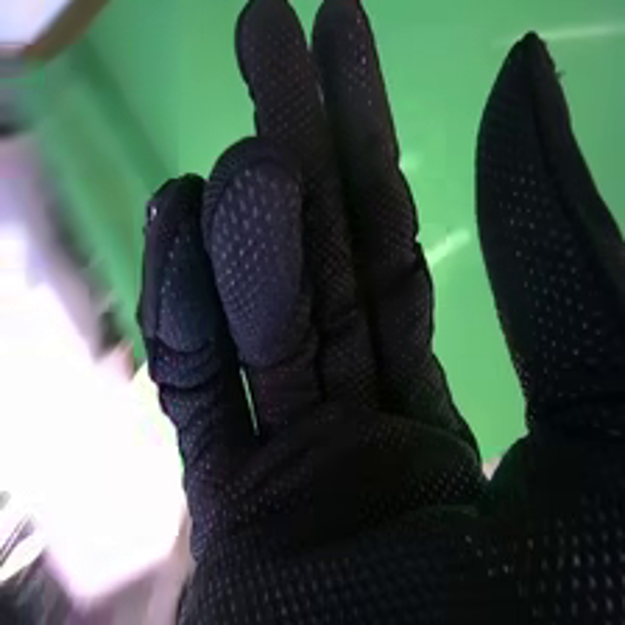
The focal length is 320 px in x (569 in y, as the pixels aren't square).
Q1. How far back from the lens is the spot at pixel (188, 160) (metres)?
A1. 0.86 meters

Q2. Distance of the spot at pixel (59, 470) from the lens (metres)?
A2. 2.90 meters

Q3. What's the z-distance of the spot at pixel (90, 333) from the camera (metres)?
A3. 2.78 meters

Q4. Depth order question: does the spot at pixel (227, 93) come after the spot at pixel (143, 500) going away from the camera? Return a boolean.
A4. False

